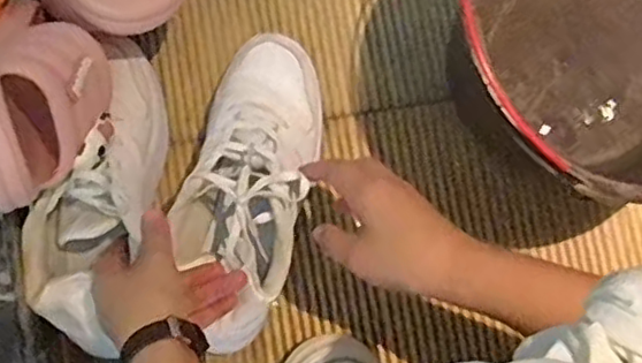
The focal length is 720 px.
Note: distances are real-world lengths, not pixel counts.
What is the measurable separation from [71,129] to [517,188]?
392 mm

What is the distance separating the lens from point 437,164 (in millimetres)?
668

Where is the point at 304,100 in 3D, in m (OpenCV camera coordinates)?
(-0.014, -0.067, 0.603)

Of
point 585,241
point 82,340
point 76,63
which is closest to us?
point 76,63

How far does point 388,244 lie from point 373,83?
245 millimetres

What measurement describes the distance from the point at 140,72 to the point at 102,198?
137 millimetres

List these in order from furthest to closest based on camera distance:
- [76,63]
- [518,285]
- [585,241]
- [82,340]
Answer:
[585,241] > [82,340] > [76,63] > [518,285]

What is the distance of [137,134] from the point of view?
1.915 ft

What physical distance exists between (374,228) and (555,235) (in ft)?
0.839

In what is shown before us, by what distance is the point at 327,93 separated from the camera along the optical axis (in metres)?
0.666

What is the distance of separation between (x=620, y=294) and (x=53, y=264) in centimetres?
44.7

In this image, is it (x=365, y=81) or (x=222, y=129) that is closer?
(x=222, y=129)

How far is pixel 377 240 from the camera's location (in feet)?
1.524

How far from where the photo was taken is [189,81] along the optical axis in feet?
2.163

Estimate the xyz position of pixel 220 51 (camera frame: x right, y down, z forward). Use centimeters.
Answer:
(-9.4, -12.1, 66.9)

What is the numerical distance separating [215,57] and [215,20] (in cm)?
3.4

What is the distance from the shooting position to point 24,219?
1.755 feet

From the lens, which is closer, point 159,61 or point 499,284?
point 499,284

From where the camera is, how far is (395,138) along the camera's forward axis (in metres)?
0.666

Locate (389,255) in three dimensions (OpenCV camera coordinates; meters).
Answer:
(0.043, 0.047, 0.459)

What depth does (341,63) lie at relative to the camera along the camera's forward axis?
66.8 cm

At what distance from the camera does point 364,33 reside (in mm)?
674

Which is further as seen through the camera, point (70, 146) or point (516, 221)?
point (516, 221)
